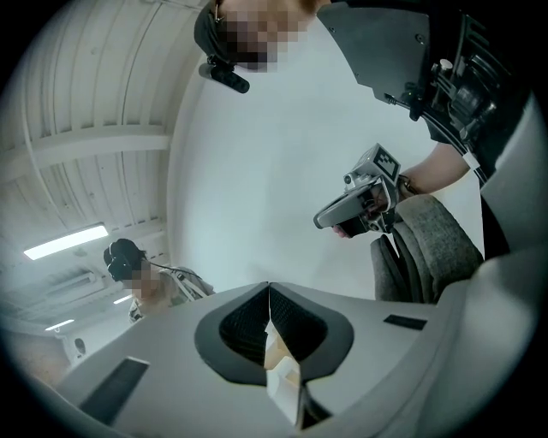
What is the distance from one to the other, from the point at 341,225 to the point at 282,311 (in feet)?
0.693

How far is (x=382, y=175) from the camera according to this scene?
17.5cm

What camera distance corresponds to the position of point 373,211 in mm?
198

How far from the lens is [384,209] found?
0.186 meters

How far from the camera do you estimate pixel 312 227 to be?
1.813 feet

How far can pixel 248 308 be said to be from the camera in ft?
0.247

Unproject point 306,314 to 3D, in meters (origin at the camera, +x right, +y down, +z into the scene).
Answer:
(0.019, 0.057, 0.065)

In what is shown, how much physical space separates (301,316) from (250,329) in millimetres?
41

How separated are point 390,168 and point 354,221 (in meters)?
0.118

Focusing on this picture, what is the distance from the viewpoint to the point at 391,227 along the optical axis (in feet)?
0.624

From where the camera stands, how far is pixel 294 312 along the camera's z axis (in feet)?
0.239

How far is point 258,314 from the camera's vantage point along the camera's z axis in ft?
0.278

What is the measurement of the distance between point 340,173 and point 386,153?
28.1 cm

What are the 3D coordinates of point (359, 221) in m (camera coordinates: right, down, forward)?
(0.169, 0.006, 0.231)

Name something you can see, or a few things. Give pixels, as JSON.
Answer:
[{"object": "bag", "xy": [431, 248]}]
